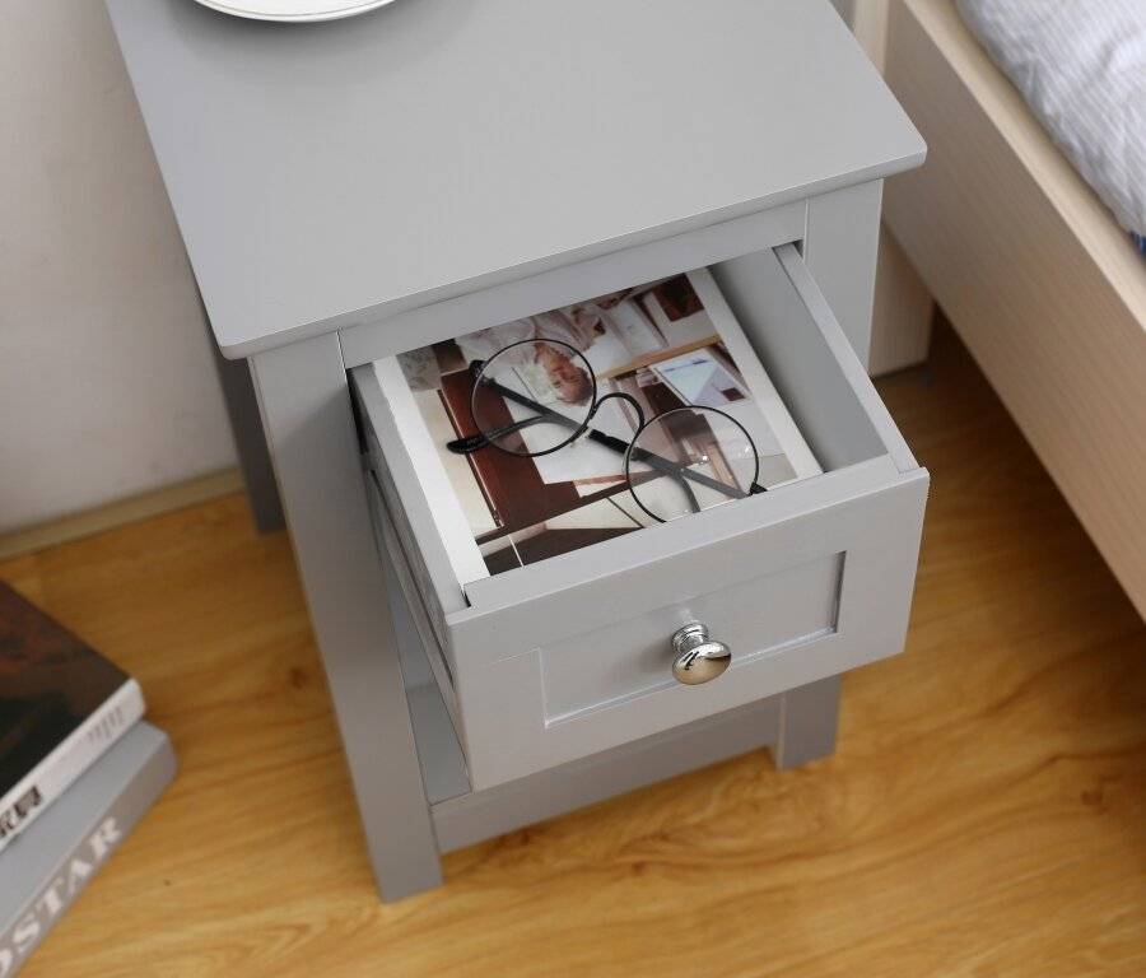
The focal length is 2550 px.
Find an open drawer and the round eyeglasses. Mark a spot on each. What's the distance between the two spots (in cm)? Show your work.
Open drawer: pixel (672, 576), depth ≈ 102.6 cm
Round eyeglasses: pixel (567, 410), depth ≈ 112.3 cm
Offset in the image plane ≈ 8.2 cm
Depth offset = 112.3 − 102.6 = 9.7 cm
Total distance = √(offset in the image plane² + depth offset²) = √(8.2² + 9.7²) = 12.7 cm
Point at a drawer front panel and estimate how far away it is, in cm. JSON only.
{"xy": [758, 615], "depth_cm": 108.0}
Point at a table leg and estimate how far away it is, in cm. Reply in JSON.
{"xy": [346, 602], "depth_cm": 117.3}
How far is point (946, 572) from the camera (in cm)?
151.1
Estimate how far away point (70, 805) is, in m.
1.379
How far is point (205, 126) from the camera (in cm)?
110.2
